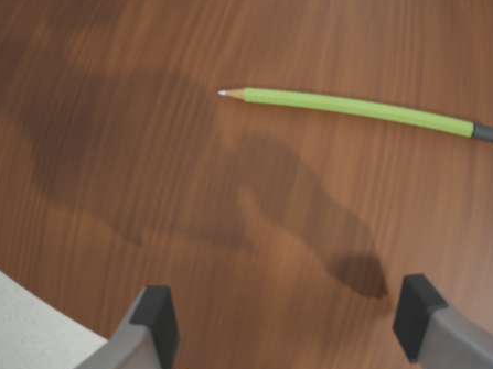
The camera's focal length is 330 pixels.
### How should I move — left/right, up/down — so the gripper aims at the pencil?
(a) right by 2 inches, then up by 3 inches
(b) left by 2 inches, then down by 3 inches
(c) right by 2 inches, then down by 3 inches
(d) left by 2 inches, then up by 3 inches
a

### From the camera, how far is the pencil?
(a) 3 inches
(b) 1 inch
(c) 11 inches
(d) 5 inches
d

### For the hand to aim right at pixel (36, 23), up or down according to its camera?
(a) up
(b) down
a

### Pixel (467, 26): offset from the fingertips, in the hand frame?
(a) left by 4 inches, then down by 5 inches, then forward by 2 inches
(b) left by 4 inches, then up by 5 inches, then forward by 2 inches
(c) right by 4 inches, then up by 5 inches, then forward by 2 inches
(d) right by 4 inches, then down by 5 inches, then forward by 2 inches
c

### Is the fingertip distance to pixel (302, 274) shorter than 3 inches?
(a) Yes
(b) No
a

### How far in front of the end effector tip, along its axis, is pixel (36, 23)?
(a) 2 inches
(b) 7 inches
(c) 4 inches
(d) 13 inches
b

